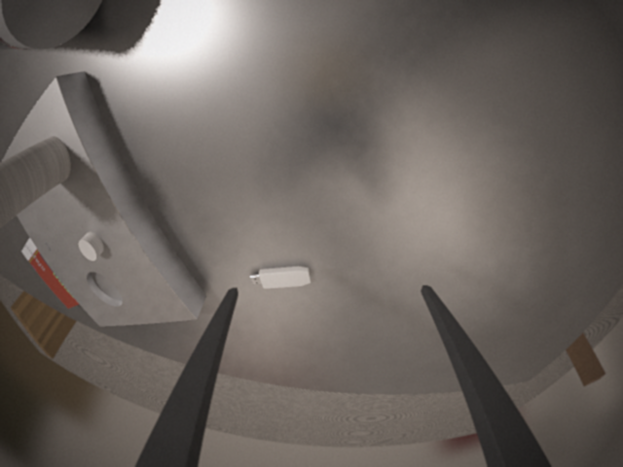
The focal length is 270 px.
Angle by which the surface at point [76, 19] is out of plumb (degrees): 0
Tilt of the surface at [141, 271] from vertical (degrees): 90
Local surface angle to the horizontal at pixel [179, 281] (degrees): 90
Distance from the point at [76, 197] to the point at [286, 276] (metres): 0.14
